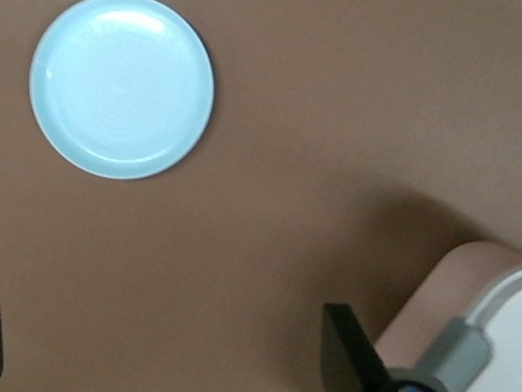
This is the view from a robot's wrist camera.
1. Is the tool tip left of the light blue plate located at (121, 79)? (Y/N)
N
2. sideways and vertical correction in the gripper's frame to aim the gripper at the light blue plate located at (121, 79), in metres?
left by 0.066, up by 0.077
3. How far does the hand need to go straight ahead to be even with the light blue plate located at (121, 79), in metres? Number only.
0.400
